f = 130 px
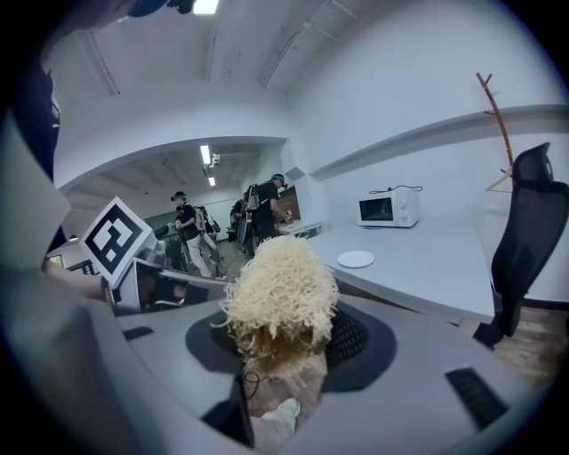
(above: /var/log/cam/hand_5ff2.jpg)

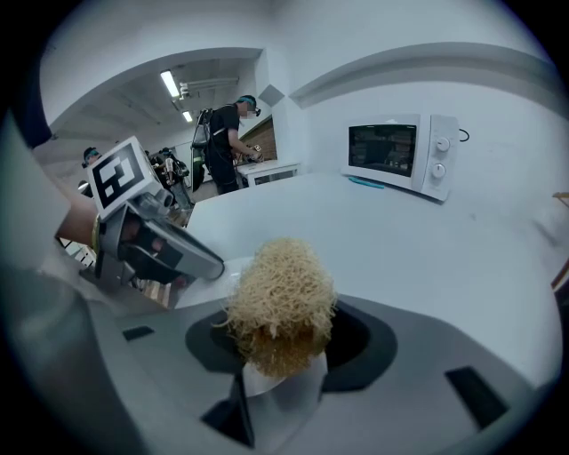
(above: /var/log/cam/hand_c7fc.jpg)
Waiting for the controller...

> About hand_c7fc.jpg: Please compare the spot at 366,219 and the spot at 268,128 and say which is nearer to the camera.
the spot at 366,219
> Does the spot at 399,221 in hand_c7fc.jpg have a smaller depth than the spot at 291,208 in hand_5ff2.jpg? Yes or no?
yes
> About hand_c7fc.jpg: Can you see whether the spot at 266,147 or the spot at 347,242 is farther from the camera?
the spot at 266,147
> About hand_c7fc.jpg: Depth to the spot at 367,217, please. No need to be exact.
26cm
